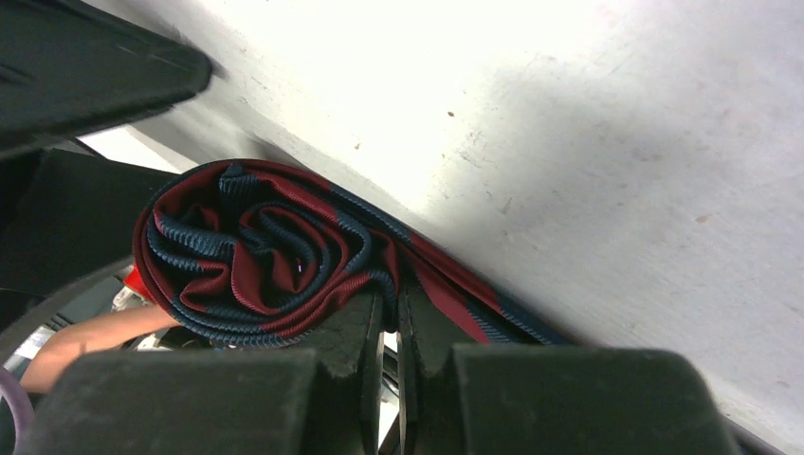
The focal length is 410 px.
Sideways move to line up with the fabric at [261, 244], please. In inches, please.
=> Left by 1.5 inches.
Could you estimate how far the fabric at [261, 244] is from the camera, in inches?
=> Roughly 4.9 inches.
